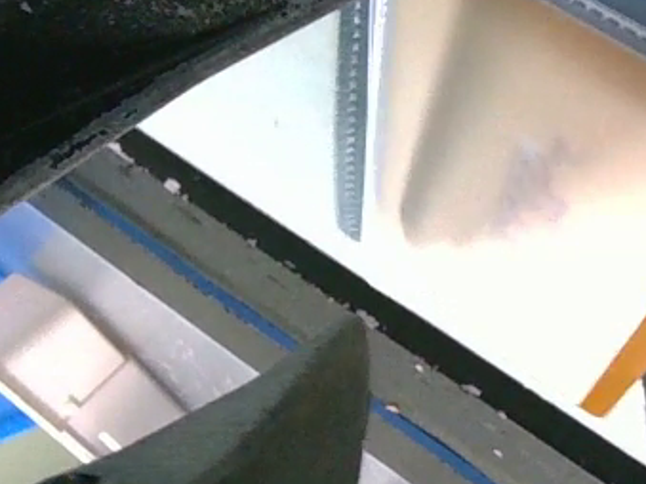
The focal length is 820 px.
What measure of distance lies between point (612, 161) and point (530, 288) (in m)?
0.03

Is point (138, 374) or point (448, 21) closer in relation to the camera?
point (448, 21)

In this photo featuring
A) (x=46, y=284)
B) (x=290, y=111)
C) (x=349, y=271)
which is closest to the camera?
(x=290, y=111)

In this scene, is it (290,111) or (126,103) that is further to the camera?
(290,111)

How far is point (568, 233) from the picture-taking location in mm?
110

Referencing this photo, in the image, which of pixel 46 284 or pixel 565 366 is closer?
pixel 565 366

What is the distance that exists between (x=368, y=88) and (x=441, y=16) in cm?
2.3

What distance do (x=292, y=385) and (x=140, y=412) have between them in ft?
1.65

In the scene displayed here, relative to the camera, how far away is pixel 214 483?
0.08 m

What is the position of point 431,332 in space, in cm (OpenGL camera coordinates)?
(2.9, -2.4, -21.9)

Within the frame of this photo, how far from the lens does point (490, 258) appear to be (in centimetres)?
12.7

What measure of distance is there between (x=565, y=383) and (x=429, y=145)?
0.159 feet

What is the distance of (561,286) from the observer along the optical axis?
118 millimetres

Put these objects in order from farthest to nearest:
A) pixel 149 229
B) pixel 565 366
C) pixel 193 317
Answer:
pixel 193 317 → pixel 149 229 → pixel 565 366

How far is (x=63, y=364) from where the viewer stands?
0.55m

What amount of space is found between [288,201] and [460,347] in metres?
0.06

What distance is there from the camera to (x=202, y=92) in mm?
206

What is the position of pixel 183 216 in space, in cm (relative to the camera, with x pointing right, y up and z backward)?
(-4.3, 0.8, -28.1)

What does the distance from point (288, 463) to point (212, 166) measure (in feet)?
0.49

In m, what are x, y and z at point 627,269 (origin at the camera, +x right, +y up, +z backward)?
(0.041, -0.004, -0.105)

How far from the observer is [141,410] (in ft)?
1.94

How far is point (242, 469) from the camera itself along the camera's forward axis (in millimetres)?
83

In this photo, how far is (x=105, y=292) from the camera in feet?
1.49
